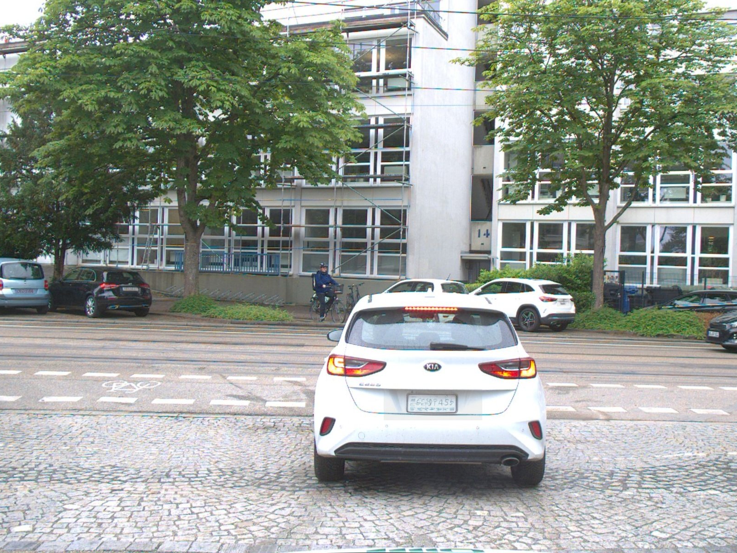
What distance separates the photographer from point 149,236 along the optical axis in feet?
121

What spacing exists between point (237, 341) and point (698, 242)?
26.1 meters

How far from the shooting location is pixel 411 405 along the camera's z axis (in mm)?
5240

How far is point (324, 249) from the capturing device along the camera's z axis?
35.3m

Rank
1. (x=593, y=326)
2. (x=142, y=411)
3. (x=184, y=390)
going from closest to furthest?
(x=142, y=411)
(x=184, y=390)
(x=593, y=326)

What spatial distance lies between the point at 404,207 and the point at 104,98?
14.3m

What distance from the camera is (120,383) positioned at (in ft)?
34.7

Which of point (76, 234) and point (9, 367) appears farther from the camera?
point (76, 234)

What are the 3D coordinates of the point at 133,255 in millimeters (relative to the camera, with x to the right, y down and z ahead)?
(-11714, -975, 37360)

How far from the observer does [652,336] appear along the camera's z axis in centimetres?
2181

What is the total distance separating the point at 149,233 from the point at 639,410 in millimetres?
32309

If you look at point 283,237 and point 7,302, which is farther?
point 283,237

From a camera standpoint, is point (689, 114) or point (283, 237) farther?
point (283, 237)

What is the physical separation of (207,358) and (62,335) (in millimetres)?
5102

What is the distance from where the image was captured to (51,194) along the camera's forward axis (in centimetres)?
2655

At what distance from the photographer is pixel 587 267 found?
30337 millimetres

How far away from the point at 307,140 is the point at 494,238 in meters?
17.1

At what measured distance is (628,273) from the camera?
3591 cm

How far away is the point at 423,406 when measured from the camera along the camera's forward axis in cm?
525

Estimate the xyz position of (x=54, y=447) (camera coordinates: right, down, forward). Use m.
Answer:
(-2.90, 1.50, 6.94)

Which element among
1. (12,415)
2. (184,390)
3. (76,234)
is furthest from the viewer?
(76,234)

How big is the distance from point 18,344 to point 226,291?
18210mm

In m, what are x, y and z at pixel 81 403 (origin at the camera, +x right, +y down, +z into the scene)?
(-3.56, 1.50, 9.31)
